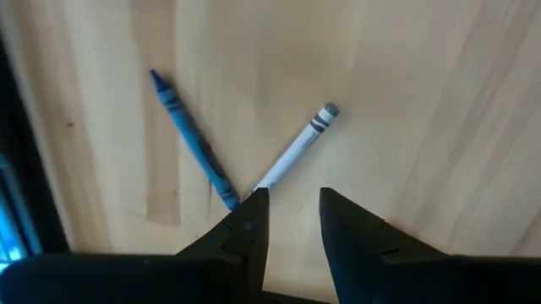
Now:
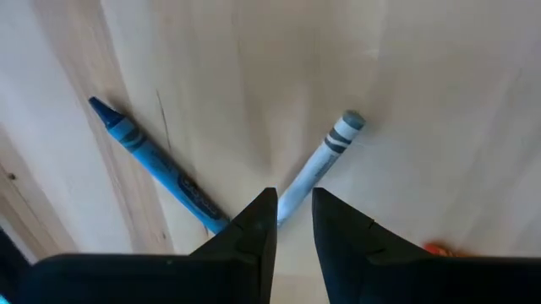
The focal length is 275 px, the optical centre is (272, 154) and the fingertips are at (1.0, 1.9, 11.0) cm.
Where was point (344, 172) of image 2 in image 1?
[323, 150]
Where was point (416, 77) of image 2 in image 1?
[376, 83]
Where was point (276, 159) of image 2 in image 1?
[273, 131]
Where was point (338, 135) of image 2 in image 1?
[320, 118]
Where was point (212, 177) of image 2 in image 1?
[224, 143]
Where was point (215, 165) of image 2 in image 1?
[228, 133]
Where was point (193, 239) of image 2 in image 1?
[198, 196]
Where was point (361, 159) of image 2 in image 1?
[335, 141]
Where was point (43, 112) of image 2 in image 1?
[111, 76]
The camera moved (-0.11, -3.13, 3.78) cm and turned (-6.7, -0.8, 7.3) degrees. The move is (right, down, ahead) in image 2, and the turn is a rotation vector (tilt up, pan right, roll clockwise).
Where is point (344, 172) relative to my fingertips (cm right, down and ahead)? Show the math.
Match in image 1: (323, 150)
Lens distortion: small
Without the rotation = (323, 150) rotated by (6.7, 0.8, -7.3) degrees = (325, 111)
Parallax in y = 111 − 172 = -61 px
Pixels from centre = 111 − 154 = -43 px
Depth = (focal length × move down − pixels from centre × move ahead) / parallax = (275 × (-3.13) − (-43) × 3.78) / (-61) = (-860.75 − (-162.54)) / (-61) = -698.21 / (-61) = 11.4 cm
Right of the camera = (x − centre x) × depth / focal length = (344 − 272) × 11.4 / 275 = 3.0 cm
Down from the camera = (y − centre y) × depth / focal length = (172 − 154) × 11.4 / 275 = 0.7 cm
From the fingertips = (right, down, depth) − fingertips = (3.0, 0.7, 11.4) − (1.0, 1.9, 11.0) = (2.0, -1.2, 0.4) cm
If I closed now, would that point be between the fingertips? maybe
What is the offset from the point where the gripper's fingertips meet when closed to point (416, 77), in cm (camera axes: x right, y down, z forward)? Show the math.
Match in image 1: (376, 83)
Lens distortion: small
Without the rotation = (376, 83) rotated by (6.7, 0.8, -7.3) degrees = (372, 33)
Parallax in x = 372 − 416 = -44 px
Pixels from centre = 372 − 272 = 100 px
Depth = (focal length × move right − pixels from centre × move ahead) / parallax = (275 × (-0.11) − 100 × 3.78) / (-44) = (-30.25 − 378) / (-44) = -408.25 / (-44) = 9.3 cm
Right of the camera = (x − centre x) × depth / focal length = (416 − 272) × 9.3 / 275 = 4.9 cm
Down from the camera = (y − centre y) × depth / focal length = (77 − 154) × 9.3 / 275 = -2.6 cm
From the fingertips = (right, down, depth) − fingertips = (4.9, -2.6, 9.3) − (1.0, 1.9, 11.0) = (3.9, -4.5, -1.7) cm
If I closed now, would that point be between the fingertips? no
